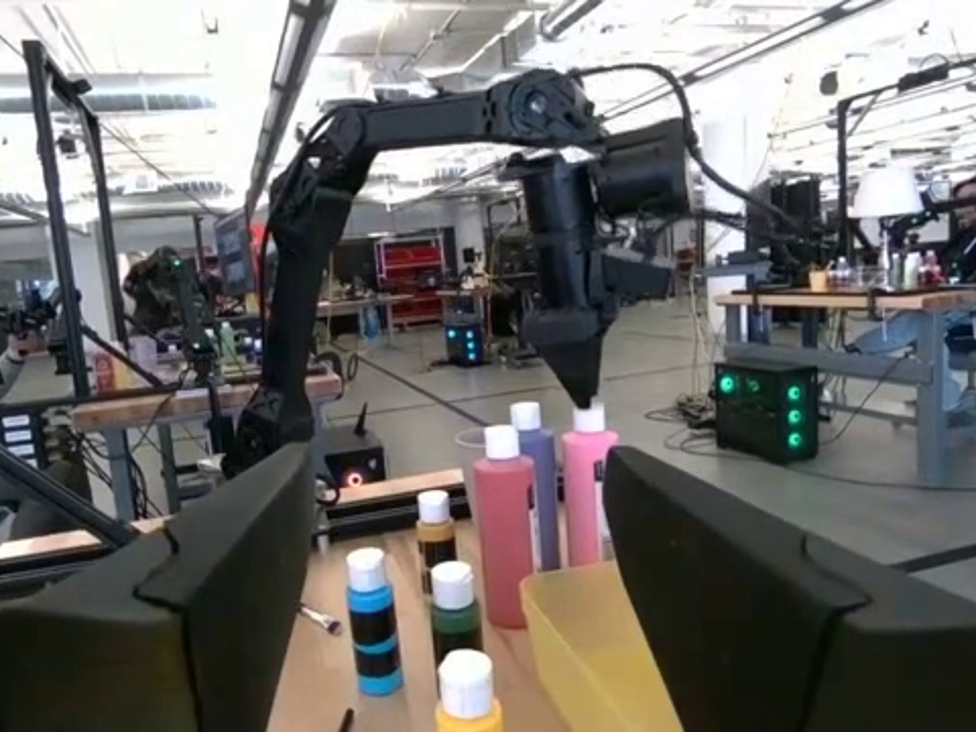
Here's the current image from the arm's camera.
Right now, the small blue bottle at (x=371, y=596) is 38.0 cm from the gripper tips.
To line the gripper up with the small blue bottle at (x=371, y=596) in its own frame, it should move 3.5 cm left and 25.9 cm down.
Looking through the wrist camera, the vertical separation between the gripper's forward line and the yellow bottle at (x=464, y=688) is 20.7 cm down.
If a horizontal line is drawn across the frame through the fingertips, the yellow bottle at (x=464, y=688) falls below it.
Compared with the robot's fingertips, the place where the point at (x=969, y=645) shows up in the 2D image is lower.
